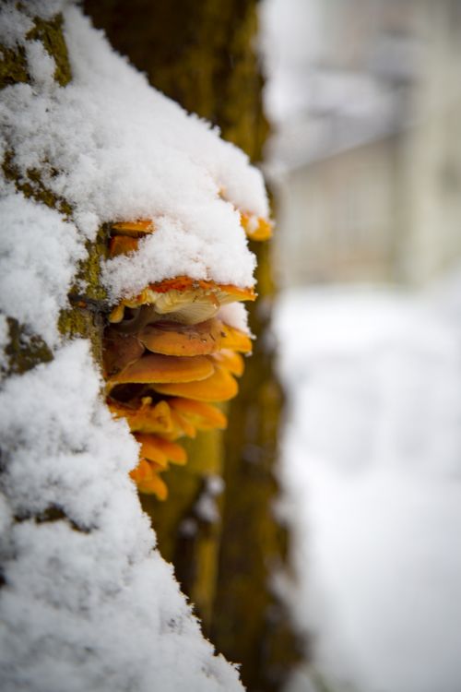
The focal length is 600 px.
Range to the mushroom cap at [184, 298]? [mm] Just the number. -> 237
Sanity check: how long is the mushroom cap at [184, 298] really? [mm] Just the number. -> 58
